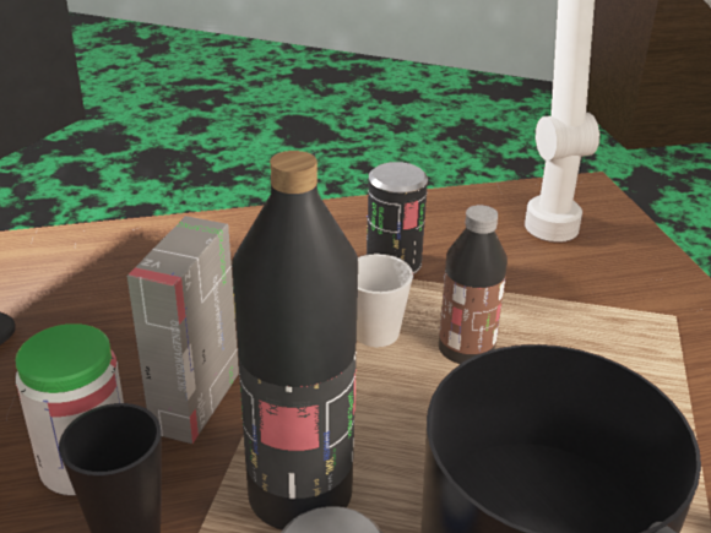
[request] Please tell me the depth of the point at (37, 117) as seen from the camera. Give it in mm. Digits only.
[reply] 935
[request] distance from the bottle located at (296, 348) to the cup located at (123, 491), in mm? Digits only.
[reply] 165
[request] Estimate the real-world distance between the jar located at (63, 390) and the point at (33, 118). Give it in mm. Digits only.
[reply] 395
